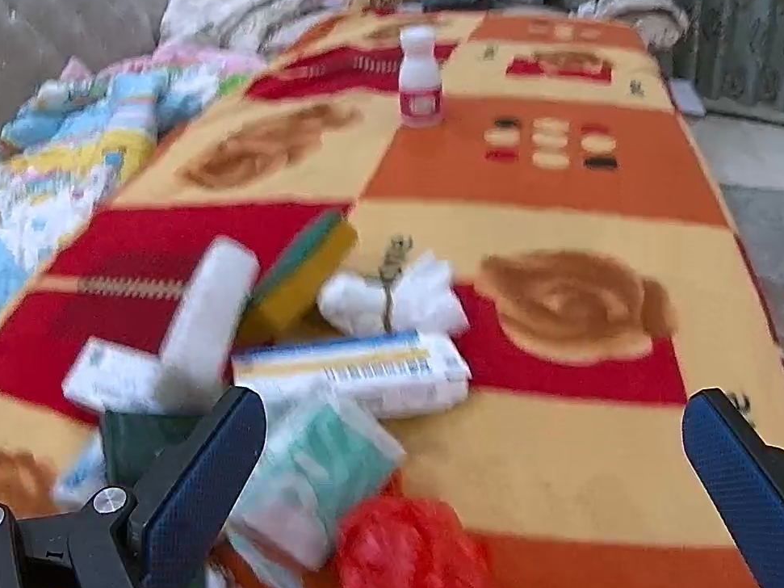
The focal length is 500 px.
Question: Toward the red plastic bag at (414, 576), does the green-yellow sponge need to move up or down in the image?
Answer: Down

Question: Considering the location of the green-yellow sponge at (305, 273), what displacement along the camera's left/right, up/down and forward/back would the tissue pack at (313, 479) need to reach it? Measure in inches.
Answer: Left by 1 in; up by 3 in; forward by 4 in

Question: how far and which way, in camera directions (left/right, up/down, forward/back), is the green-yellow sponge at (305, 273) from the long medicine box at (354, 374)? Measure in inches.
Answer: Left by 1 in; up by 2 in; forward by 1 in

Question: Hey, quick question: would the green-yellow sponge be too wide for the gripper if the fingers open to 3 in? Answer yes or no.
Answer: No

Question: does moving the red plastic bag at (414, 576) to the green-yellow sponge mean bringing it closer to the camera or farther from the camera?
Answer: Farther

